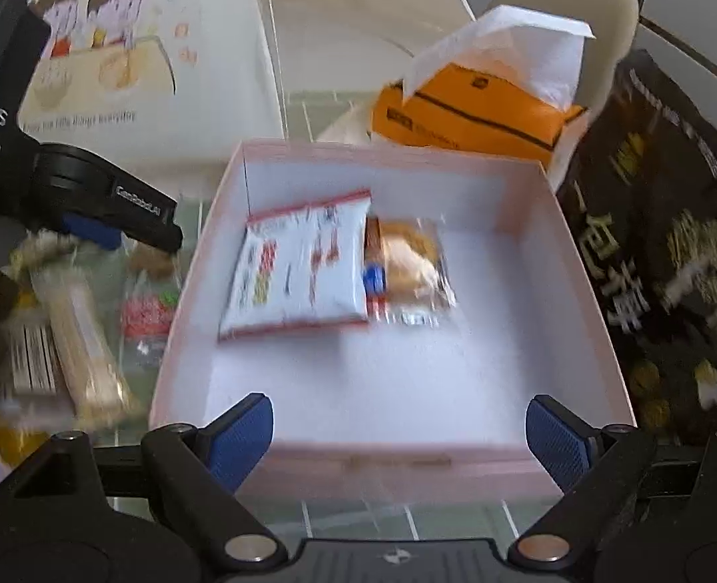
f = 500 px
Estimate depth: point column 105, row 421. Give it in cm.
22.4
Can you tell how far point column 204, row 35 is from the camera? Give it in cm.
32.0
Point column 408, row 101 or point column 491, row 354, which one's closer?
point column 491, row 354
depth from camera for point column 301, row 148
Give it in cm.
29.7
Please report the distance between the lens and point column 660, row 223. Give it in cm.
20.7
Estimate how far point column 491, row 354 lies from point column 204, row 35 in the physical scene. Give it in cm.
29.9
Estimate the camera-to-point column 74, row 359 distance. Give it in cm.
23.5
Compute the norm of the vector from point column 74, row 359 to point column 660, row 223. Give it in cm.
30.9
